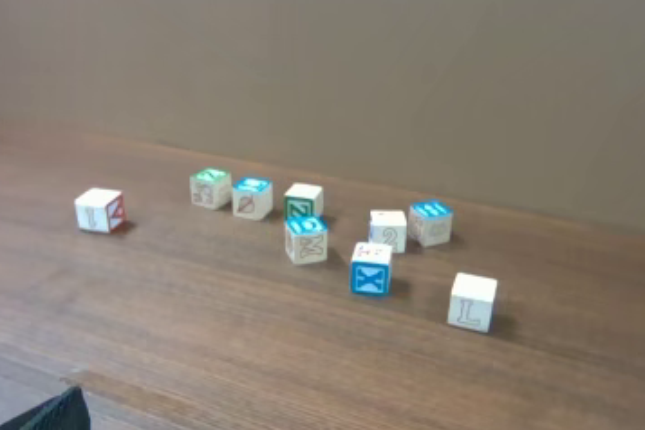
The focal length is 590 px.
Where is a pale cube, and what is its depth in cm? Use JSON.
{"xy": [387, 221], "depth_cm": 52.3}
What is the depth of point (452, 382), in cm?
37.8
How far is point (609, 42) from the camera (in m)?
0.535
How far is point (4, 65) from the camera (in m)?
0.792
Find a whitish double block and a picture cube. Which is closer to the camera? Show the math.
Whitish double block: pixel (308, 232), depth ≈ 49.2 cm
Picture cube: pixel (472, 293), depth ≈ 42.4 cm
Depths: 42.4 < 49.2
Answer: picture cube
